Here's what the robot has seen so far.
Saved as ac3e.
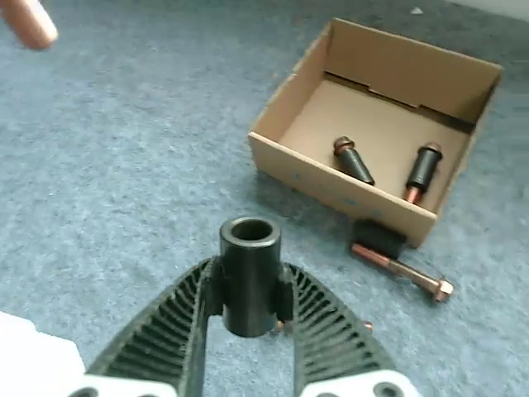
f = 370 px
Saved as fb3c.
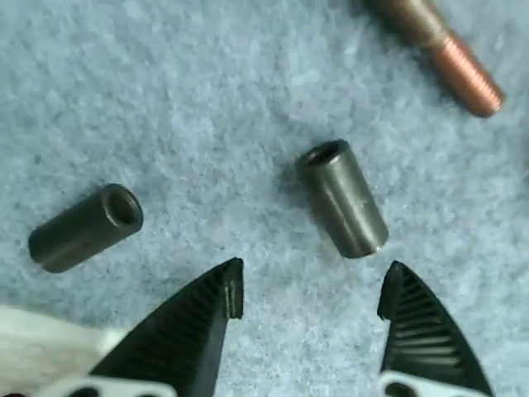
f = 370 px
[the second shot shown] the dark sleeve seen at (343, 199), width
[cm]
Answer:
1.7cm
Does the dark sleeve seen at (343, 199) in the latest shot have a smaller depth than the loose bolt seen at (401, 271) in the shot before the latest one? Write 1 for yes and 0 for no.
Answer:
1
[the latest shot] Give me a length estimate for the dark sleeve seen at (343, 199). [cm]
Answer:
3.8cm
